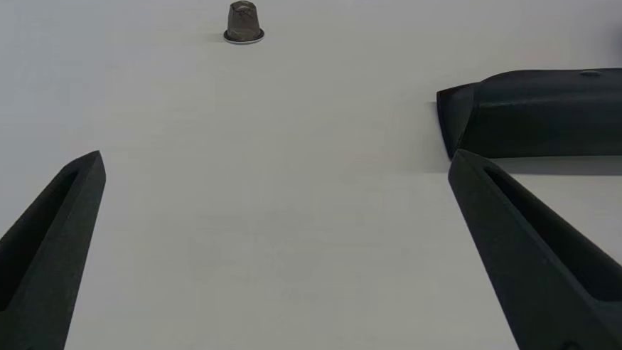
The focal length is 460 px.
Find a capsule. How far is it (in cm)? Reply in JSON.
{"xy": [244, 22], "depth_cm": 38.6}
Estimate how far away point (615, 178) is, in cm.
25.3
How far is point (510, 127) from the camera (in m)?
0.251
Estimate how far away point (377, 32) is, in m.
0.401
